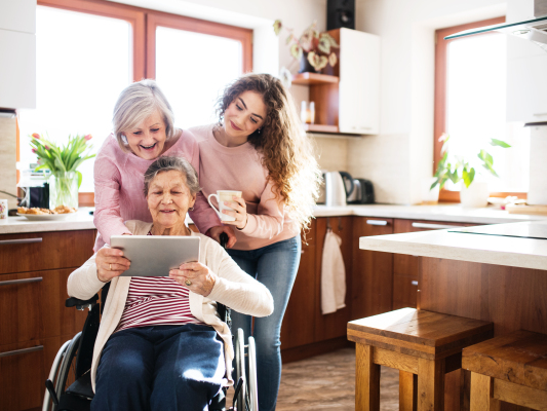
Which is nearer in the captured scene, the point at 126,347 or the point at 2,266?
the point at 126,347

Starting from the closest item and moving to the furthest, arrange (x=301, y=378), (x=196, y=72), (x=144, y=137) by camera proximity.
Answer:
(x=144, y=137)
(x=301, y=378)
(x=196, y=72)

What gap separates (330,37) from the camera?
3813 millimetres

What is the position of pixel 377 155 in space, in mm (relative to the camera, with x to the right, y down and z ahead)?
(772, -371, 4098)

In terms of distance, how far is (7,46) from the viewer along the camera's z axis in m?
2.55

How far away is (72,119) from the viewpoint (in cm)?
317

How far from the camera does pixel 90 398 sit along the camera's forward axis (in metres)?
1.46

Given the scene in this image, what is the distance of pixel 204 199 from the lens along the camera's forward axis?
195 cm

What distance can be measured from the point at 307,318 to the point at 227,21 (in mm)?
2036

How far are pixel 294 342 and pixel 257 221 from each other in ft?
5.23

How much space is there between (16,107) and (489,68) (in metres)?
2.96

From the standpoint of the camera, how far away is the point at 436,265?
1.94 m

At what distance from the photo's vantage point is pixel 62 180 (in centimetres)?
283

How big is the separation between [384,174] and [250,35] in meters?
1.39

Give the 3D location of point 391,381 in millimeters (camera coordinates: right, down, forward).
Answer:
(645, 962, 3008)

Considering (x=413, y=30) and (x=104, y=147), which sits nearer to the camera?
(x=104, y=147)

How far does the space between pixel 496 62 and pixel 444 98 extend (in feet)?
1.41

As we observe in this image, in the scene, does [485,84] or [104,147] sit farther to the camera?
[485,84]

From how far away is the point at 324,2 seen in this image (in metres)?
4.11

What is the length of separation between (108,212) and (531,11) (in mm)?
2579

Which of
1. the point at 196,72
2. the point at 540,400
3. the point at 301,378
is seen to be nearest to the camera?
the point at 540,400

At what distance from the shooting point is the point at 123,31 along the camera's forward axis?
337 cm

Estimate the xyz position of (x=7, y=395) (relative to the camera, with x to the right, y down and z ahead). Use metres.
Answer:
(-1.14, 0.81, 2.36)
